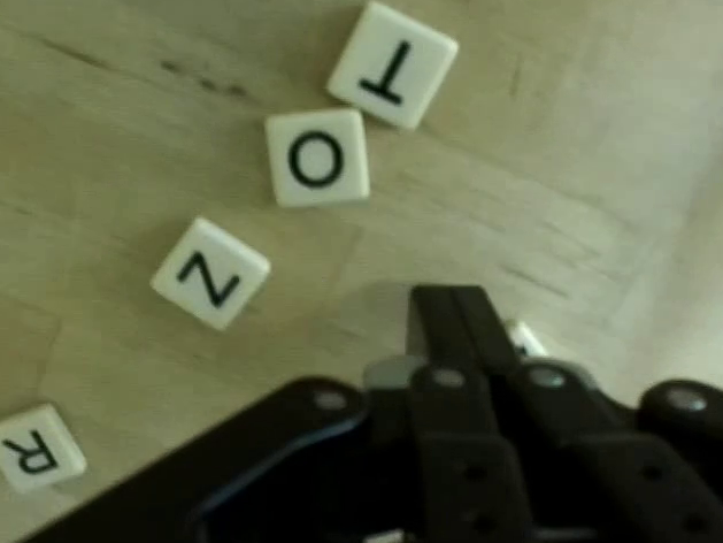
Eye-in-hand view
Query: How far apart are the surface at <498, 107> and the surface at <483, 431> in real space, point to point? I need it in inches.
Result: 3.0in
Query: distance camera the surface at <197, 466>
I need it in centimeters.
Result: 10.4cm
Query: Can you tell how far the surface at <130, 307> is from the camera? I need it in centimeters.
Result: 18.1cm
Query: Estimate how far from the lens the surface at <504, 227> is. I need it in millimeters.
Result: 175mm
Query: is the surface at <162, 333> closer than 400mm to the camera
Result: yep
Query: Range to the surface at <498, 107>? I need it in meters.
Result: 0.165m
